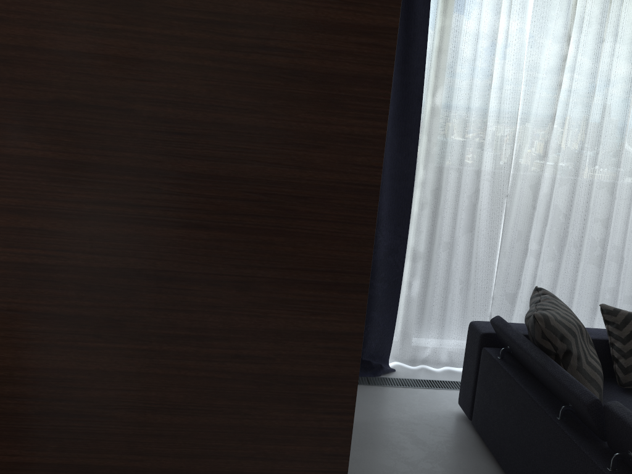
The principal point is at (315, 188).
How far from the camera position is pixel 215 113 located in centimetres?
142

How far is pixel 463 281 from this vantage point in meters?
3.33

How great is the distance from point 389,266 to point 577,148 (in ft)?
4.40

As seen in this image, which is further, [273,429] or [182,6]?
[273,429]

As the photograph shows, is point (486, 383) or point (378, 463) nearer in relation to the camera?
point (378, 463)

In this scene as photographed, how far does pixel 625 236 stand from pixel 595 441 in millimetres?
1868

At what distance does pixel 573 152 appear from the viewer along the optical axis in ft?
10.8

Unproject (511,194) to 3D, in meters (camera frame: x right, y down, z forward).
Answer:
(1.19, 0.04, 3.30)

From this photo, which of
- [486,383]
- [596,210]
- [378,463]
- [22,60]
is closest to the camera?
[22,60]

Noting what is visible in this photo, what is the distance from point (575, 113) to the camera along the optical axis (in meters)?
3.31

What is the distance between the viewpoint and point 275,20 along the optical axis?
1.40 metres

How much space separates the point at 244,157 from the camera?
144 cm

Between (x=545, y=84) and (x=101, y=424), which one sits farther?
(x=545, y=84)

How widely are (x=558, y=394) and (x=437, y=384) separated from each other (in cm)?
116

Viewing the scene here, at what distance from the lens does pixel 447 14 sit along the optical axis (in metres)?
3.17

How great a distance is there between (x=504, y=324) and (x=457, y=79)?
57.0 inches

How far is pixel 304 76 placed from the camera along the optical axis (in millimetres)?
1427

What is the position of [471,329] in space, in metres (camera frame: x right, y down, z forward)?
(0.80, 0.73, 2.83)

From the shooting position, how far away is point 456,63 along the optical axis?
10.3 feet

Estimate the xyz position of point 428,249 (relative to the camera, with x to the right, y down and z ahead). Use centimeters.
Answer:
(68, 37, 327)

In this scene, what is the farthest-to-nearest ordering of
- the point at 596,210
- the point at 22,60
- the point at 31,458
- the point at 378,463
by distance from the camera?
1. the point at 596,210
2. the point at 378,463
3. the point at 31,458
4. the point at 22,60

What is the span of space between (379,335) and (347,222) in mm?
1987

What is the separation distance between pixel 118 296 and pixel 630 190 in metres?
3.14
